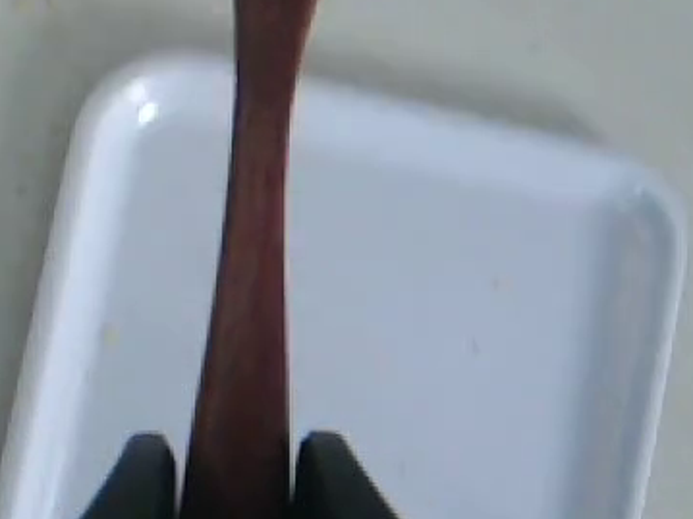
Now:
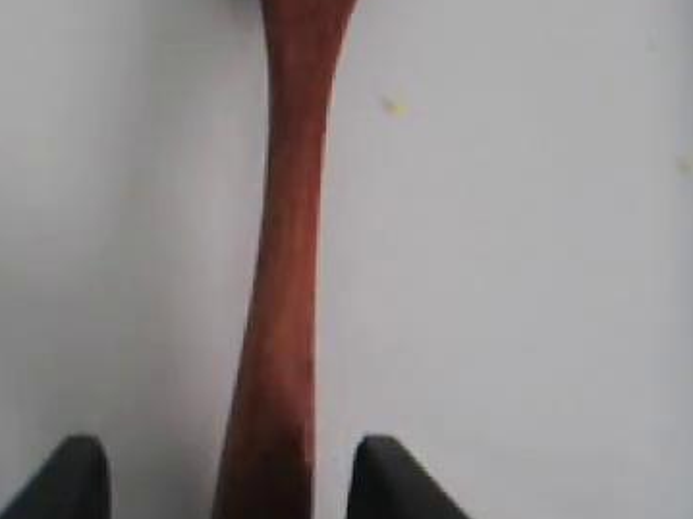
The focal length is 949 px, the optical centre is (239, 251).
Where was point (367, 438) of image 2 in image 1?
on the gripper
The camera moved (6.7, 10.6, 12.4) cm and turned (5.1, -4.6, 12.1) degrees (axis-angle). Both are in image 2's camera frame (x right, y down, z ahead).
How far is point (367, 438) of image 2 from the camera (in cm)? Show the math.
In image 1: it moves with the camera, so can't triangulate
Depth ≈ 11.6 cm
